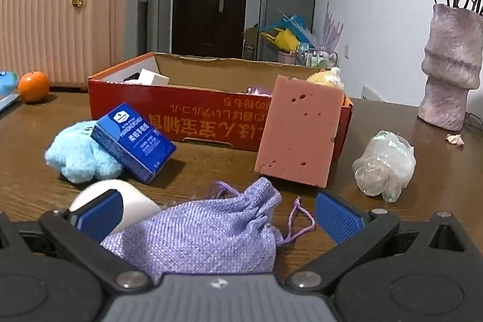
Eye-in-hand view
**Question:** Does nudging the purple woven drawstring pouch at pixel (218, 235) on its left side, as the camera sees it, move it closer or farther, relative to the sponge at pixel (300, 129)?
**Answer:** closer

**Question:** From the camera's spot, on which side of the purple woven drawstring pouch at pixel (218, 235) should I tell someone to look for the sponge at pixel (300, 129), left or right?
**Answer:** right

